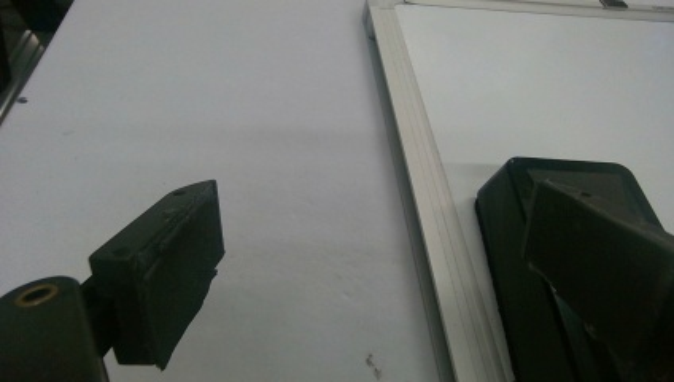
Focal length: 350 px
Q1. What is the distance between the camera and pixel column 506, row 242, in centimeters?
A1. 10.8 centimeters

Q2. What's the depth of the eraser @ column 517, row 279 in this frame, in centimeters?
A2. 10.2 centimeters

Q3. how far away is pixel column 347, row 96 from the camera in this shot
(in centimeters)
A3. 17.3 centimeters

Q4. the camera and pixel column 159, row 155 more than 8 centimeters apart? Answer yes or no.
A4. Yes

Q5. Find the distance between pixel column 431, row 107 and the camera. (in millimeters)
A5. 170 millimeters

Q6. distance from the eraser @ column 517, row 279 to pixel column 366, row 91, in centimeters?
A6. 11.4 centimeters

